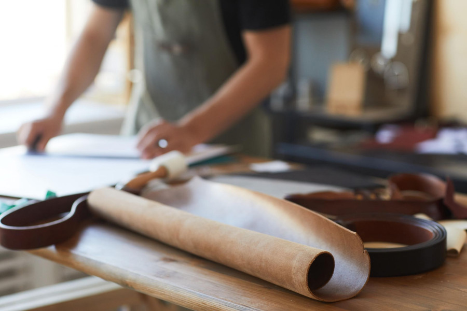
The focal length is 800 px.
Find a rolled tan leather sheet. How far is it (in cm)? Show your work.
Location: (246, 234)
Edges: (92, 192), (368, 269)
Span in the image = sqrt((368 - 92)^2 + (269 - 192)^2) = 287 px
Physical span ≈ 34.0 cm
Depth = focal length * physical span / span in the image = 800 * 34.0 / 287 = 94.8 cm
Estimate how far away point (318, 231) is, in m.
0.937
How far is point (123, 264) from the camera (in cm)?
94.6
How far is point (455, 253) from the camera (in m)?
0.966
